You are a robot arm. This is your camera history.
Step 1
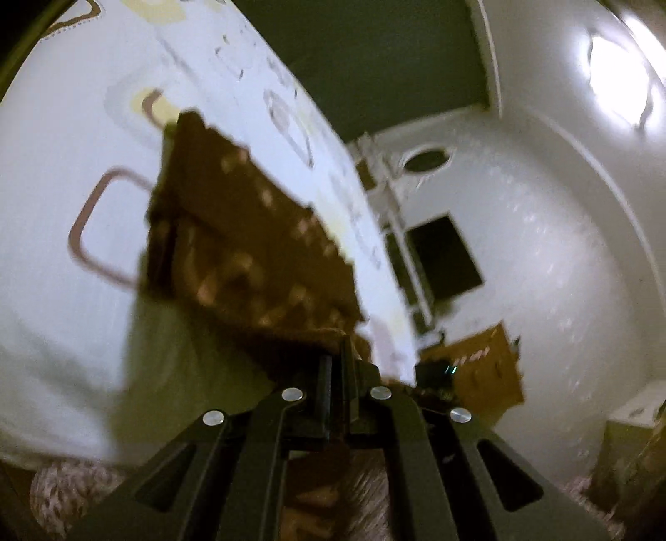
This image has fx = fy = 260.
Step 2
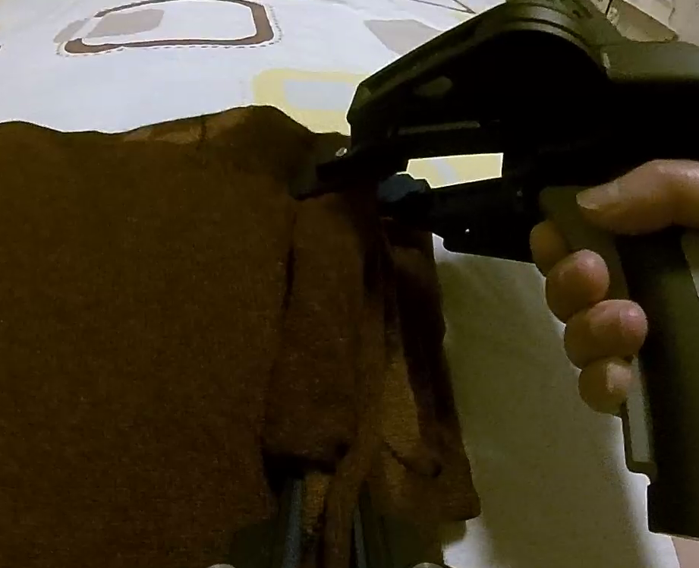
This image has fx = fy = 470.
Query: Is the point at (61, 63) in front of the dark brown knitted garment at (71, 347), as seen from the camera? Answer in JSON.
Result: {"value": false}
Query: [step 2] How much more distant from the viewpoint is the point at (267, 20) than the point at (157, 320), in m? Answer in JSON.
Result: {"value_m": 0.365}
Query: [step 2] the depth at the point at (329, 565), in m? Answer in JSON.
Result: {"value_m": 0.084}
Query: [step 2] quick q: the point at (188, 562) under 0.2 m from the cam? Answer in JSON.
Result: {"value": true}
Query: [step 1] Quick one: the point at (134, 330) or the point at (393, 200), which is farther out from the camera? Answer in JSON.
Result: {"value": "point at (393, 200)"}
